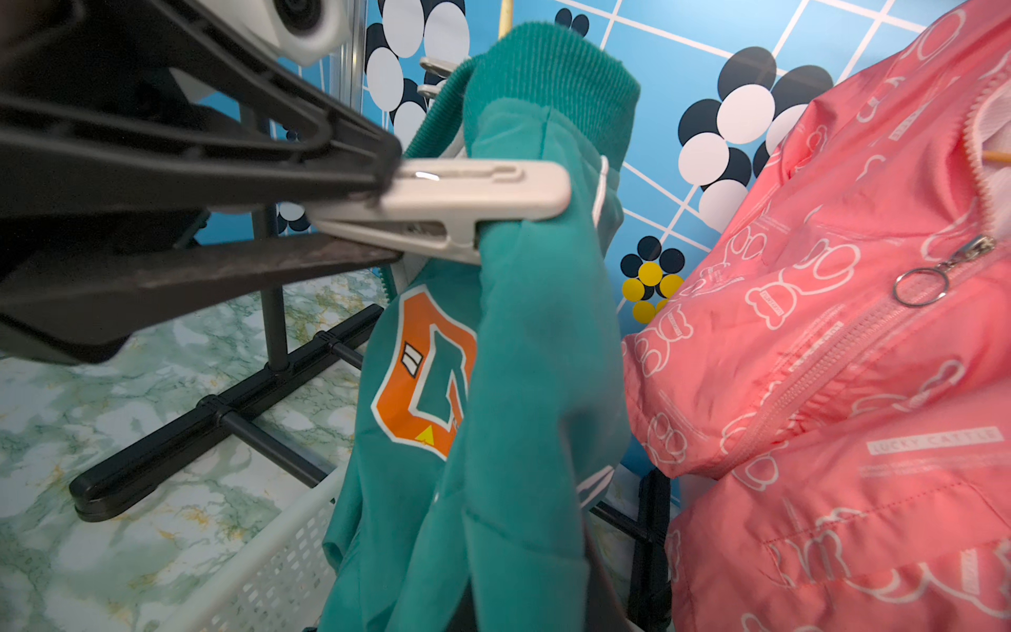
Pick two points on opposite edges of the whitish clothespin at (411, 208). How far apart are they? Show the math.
Physical span ≈ 5.8 cm
Edges: (305, 204), (559, 214)
Span in the image = √((559 − 305)² + (214 − 204)²) = 254 px
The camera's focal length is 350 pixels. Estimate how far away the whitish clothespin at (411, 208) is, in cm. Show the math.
Depth = focal length × physical span ÷ span in the image = 350 × 5.8 ÷ 254 = 8.0 cm
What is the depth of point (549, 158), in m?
0.09
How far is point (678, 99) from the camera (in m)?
0.43
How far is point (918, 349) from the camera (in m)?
0.18
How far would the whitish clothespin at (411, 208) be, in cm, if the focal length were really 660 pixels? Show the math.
Depth = focal length × physical span ÷ span in the image = 660 × 5.8 ÷ 254 = 15.1 cm
